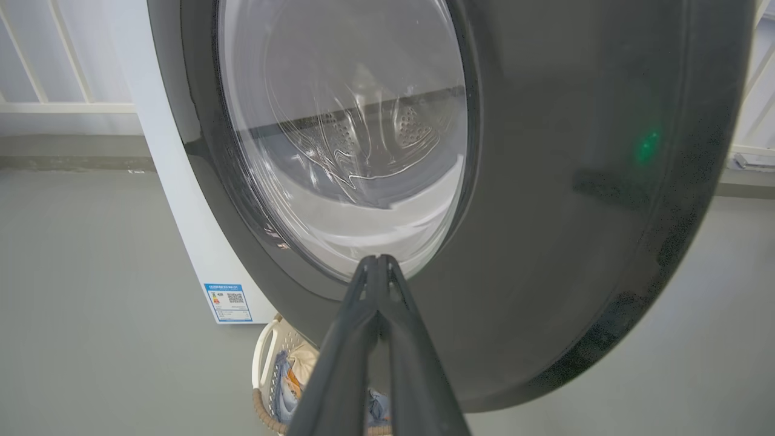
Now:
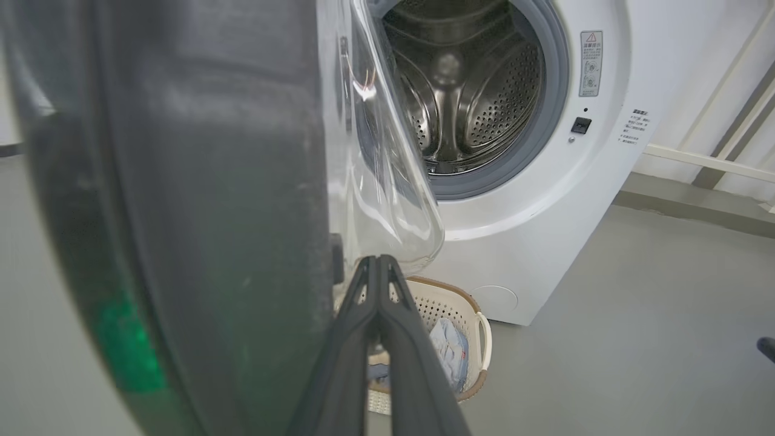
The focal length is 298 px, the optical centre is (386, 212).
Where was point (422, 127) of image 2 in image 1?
[350, 134]
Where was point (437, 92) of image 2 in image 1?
[358, 96]
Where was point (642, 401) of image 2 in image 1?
[609, 366]
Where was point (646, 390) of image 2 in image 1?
[610, 354]
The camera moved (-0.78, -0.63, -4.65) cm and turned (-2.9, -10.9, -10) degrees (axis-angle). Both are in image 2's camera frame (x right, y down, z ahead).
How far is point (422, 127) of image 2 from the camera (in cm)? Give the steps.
In image 1: (350, 134)
Lens distortion: small
Corrected for the turn = (350, 134) rotated by (2.9, 10.9, 10) degrees = (422, 118)
Parallax in y = 118 − 127 = -9 px, too small to triangulate
Estimated depth ≈ 76.0 cm
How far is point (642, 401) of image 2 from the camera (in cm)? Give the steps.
In image 1: (609, 366)
Lens distortion: too large to triangulate
Estimated depth ≈ 53.5 cm
